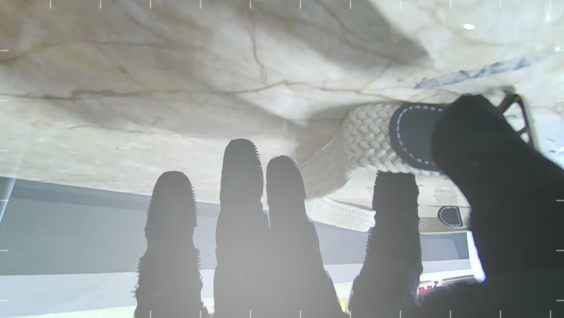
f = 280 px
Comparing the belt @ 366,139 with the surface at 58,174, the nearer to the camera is the belt @ 366,139.
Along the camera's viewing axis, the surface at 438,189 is 309 millimetres out.
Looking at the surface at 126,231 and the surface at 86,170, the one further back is the surface at 126,231.
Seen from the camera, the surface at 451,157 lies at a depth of 70 millimetres.
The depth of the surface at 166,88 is 120 millimetres.
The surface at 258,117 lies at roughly 144 millimetres from the camera.
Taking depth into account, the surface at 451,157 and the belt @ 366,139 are 57 millimetres apart.
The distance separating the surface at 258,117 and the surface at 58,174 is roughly 216 millimetres.
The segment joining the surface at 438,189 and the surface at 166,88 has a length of 303 millimetres.
